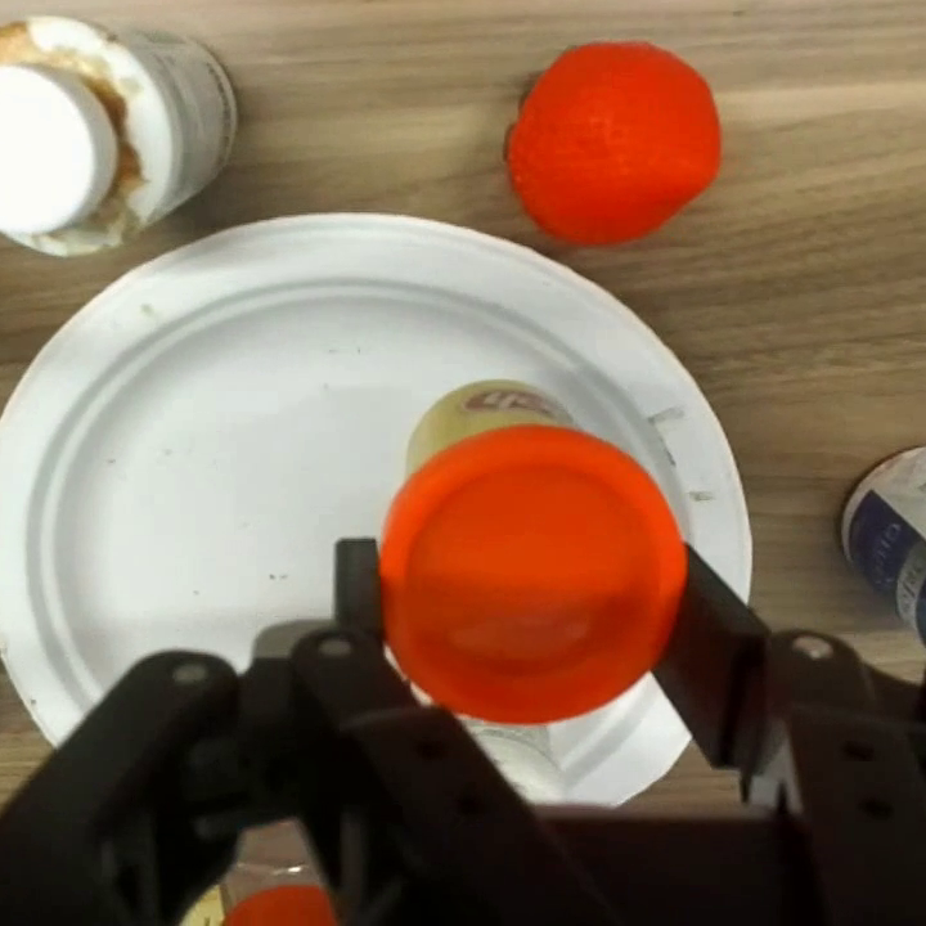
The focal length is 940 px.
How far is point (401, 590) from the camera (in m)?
0.146
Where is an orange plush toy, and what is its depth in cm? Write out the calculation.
Location: (615, 143)
Opposite edges: (507, 144), (720, 144)
Span in pixels = 720 - 507 = 213 px
True span: about 4.5 cm
Depth = focal length * true span / span in pixels = 940 * 4.5 / 213 = 19.9 cm
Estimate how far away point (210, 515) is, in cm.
28.3
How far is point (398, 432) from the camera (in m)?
0.269
